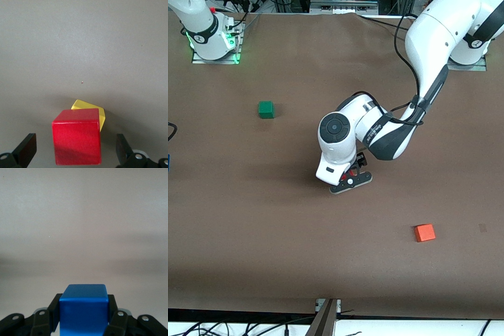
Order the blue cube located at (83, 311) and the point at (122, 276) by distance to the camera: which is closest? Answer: The blue cube located at (83, 311).
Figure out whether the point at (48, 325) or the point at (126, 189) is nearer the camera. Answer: The point at (48, 325).
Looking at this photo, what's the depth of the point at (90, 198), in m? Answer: About 0.408 metres.
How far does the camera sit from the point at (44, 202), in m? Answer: About 0.423 metres.
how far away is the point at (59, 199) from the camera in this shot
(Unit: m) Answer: About 0.417 metres.
